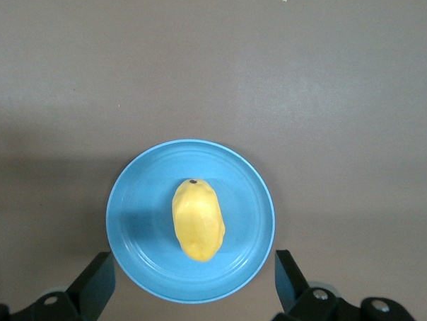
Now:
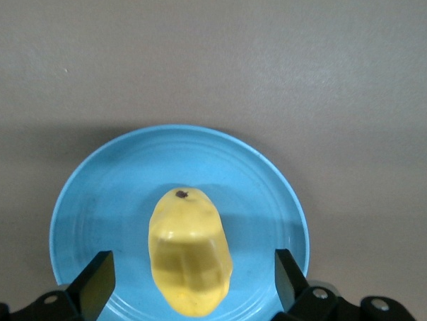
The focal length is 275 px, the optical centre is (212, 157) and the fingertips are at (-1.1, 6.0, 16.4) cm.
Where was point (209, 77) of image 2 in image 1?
[210, 109]
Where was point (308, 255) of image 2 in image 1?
[273, 224]
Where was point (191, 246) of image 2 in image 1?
[199, 211]
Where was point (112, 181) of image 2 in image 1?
[147, 177]
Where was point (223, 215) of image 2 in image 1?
[219, 198]
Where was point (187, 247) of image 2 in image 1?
[197, 211]
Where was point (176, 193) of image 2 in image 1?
[189, 181]
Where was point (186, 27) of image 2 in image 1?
[195, 78]
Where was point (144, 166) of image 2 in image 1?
[168, 167]
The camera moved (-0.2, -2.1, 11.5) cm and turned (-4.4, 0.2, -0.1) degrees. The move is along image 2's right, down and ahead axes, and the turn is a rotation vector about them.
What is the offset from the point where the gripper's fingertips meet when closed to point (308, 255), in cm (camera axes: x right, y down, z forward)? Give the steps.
In image 1: (273, 224)
Lens distortion: small
With the camera's turn undone = (273, 224) rotated by (4.4, -0.2, 0.1) degrees = (271, 202)
Disparity in y = 202 − 255 = -53 px
Pixels from centre = 202 − 157 = 45 px
Depth = (focal length × move down − pixels from centre × move ahead) ÷ disparity = (275 × (-2.1) − 45 × 11.5) ÷ (-53) = (-577.5 − 517.5) ÷ (-53) = -1095 ÷ (-53) = 20.7 cm
Right of the camera = (x − centre x) × depth ÷ focal length = (308 − 212) × 20.7 ÷ 275 = 7.2 cm
Down from the camera = (y − centre y) × depth ÷ focal length = (255 − 157) × 20.7 ÷ 275 = 7.4 cm
From the fingertips = (right, down, depth) − fingertips = (7.2, 7.4, 20.7) − (-1.1, 6.0, 16.4) = (8.3, 1.4, 4.3) cm
Between the fingers? no
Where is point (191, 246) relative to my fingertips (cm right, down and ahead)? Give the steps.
In image 1: (199, 211)
Lens distortion: small
With the camera's turn undone = (199, 211) rotated by (4.4, -0.2, 0.1) degrees = (198, 189)
Disparity in y = 189 − 246 = -57 px
Pixels from centre = 189 − 157 = 32 px
Depth = (focal length × move down − pixels from centre × move ahead) ÷ disparity = (275 × (-2.1) − 32 × 11.5) ÷ (-57) = (-577.5 − 368) ÷ (-57) = -945.5 ÷ (-57) = 16.6 cm
Right of the camera = (x − centre x) × depth ÷ focal length = (191 − 212) × 16.6 ÷ 275 = -1.3 cm
Down from the camera = (y − centre y) × depth ÷ focal length = (246 − 157) × 16.6 ÷ 275 = 5.4 cm
From the fingertips = (right, down, depth) − fingertips = (-1.3, 5.4, 16.6) − (-1.1, 6.0, 16.4) = (-0.2, -0.6, 0.2) cm
Between the fingers? yes
